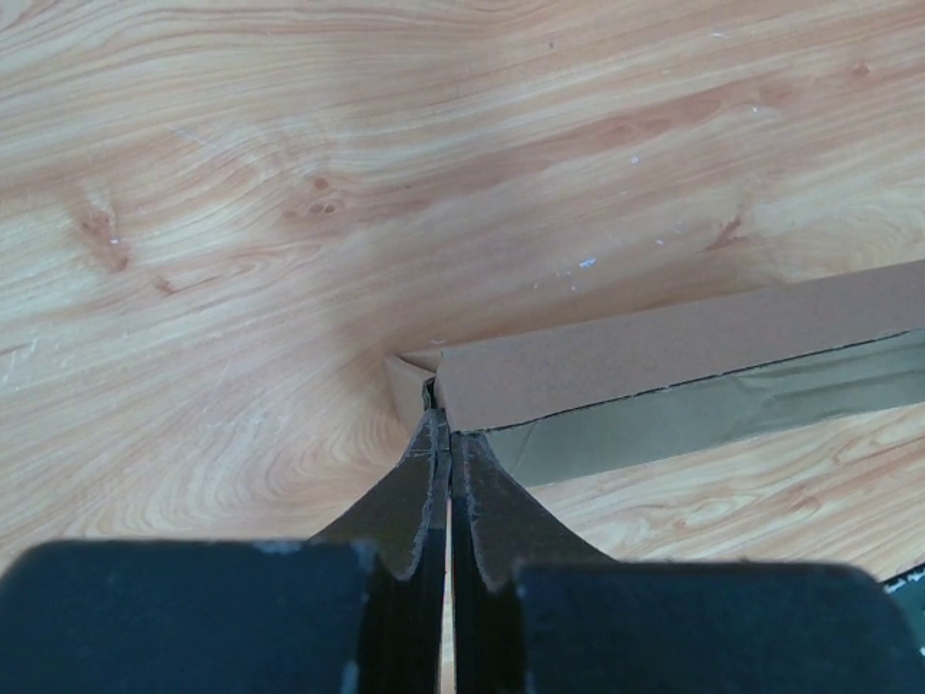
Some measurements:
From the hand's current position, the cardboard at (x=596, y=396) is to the right.
